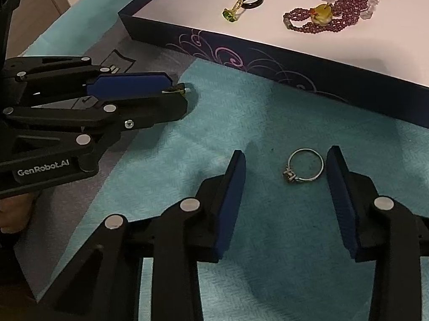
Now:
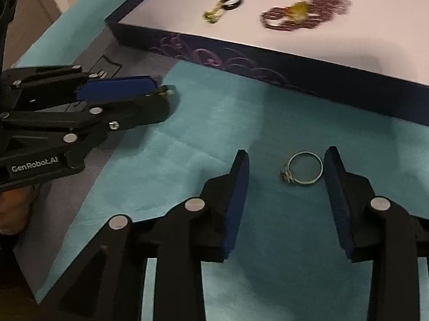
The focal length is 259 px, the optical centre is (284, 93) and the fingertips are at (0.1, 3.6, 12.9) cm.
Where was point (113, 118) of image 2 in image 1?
[128, 116]
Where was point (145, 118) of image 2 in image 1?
[161, 117]
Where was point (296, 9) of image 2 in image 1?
[320, 11]
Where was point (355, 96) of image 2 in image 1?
[384, 103]
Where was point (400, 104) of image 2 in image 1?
[428, 113]
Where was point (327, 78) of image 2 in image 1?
[356, 84]
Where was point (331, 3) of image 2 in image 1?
[357, 7]
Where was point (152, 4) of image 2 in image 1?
out of view
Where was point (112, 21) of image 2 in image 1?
[126, 14]
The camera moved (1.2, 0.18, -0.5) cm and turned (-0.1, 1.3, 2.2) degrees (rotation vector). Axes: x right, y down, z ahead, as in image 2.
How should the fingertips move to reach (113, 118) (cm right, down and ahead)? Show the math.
Same point in image 1: (128, 116)
Lens distortion: too large to triangulate
Estimated depth ≈ 12.0 cm
Right of the camera ≈ -9.5 cm
Down from the camera ≈ 1.4 cm
Offset = (right, down, depth) - fingertips = (-9.5, 1.4, 12.0) - (0.1, 3.6, 12.9) = (-9.6, -2.2, -0.9) cm
Between the fingers? no
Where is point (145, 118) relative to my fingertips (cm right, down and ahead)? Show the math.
Same point in image 1: (161, 117)
Lens distortion: too large to triangulate
Estimated depth ≈ 14.2 cm
Right of the camera ≈ -8.5 cm
Down from the camera ≈ 1.5 cm
Offset = (right, down, depth) - fingertips = (-8.5, 1.5, 14.2) - (0.1, 3.6, 12.9) = (-8.6, -2.1, 1.3) cm
Between the fingers? no
